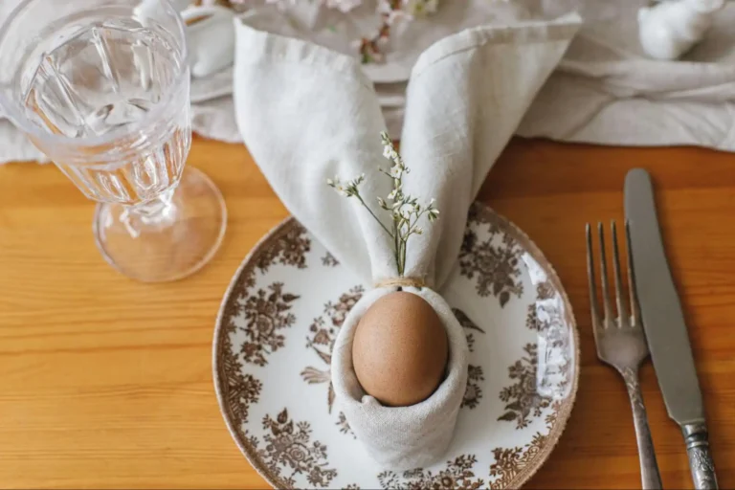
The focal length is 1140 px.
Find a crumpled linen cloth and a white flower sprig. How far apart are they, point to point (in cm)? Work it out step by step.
Crumpled linen cloth: pixel (437, 152), depth ≈ 60.3 cm
White flower sprig: pixel (393, 203), depth ≈ 59.3 cm
Gap across the image ≈ 3.6 cm
Depth gap = 60.3 - 59.3 = 1.0 cm
Distance = √(gap across the image² + depth gap²) = √(3.6² + 1.0²) = 3.7 cm
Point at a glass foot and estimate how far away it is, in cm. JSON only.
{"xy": [164, 231], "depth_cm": 64.4}
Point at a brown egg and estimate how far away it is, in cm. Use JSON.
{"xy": [400, 349], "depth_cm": 52.1}
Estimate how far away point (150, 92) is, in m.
0.621
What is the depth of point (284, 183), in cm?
61.5
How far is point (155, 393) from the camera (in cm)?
59.8
